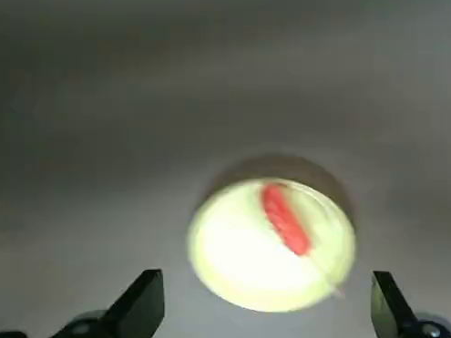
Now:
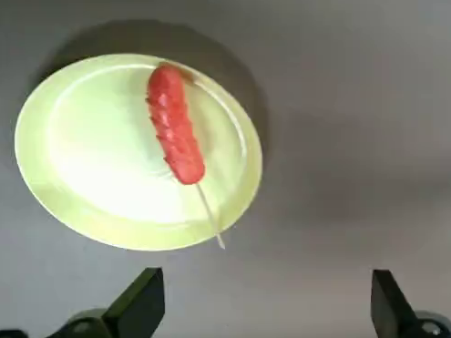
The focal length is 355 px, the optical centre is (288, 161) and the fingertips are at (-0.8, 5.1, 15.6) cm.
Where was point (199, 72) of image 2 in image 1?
[290, 180]
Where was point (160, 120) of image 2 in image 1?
[274, 219]
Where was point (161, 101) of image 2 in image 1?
[272, 207]
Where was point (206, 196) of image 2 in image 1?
[317, 261]
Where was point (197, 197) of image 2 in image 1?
[311, 263]
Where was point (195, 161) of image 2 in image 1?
[304, 239]
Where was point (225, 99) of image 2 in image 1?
[310, 191]
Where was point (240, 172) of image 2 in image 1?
[338, 238]
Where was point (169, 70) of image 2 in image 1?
[272, 187]
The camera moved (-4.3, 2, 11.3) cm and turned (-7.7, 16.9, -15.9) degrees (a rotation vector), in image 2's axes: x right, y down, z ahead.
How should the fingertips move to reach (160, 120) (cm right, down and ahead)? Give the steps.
Match in image 1: (274, 219)
Lens distortion: small
Without the rotation = (274, 219) rotated by (7.7, -16.9, 15.9) degrees = (157, 152)
Disparity in y = 152 - 120 = 32 px
Pixels from centre = 152 - 161 = -9 px
Depth = (focal length × move down - pixels from centre × move ahead) / disparity = (355 × 2 - (-9) × 11.3) / 32 = (710 - (-101.7)) / 32 = 811.7 / 32 = 25.4 cm
Right of the camera = (x - centre x) × depth / focal length = (160 - 288) × 25.4 / 355 = -9.2 cm
Down from the camera = (y - centre y) × depth / focal length = (120 - 161) × 25.4 / 355 = -2.9 cm
Offset = (right, down, depth) - fingertips = (-9.2, -2.9, 25.4) - (-0.8, 5.1, 15.6) = (-8.4, -8.0, 9.8) cm
Would the fingertips close on that exact spot? no
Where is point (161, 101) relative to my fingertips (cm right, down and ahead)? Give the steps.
Match in image 1: (272, 207)
Lens distortion: small
Without the rotation = (272, 207) rotated by (7.7, -16.9, 15.9) degrees = (158, 139)
Disparity in y = 139 - 101 = 38 px
Pixels from centre = 139 - 161 = -22 px
Depth = (focal length × move down - pixels from centre × move ahead) / disparity = (355 × 2 - (-22) × 11.3) / 38 = (710 - (-248.6)) / 38 = 958.6 / 38 = 25.2 cm
Right of the camera = (x - centre x) × depth / focal length = (161 - 288) × 25.2 / 355 = -9.0 cm
Down from the camera = (y - centre y) × depth / focal length = (101 - 161) × 25.2 / 355 = -4.3 cm
Offset = (right, down, depth) - fingertips = (-9.0, -4.3, 25.2) - (-0.8, 5.1, 15.6) = (-8.2, -9.4, 9.6) cm
Would the fingertips close on that exact spot? no
